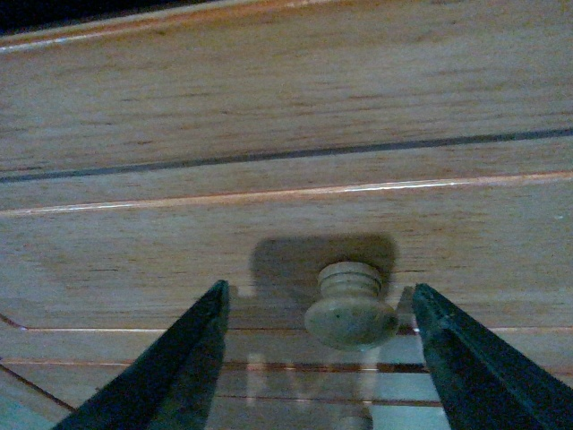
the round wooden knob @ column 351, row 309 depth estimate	0.089 m
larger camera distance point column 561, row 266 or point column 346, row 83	Point column 561, row 266
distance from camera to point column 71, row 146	0.080 m
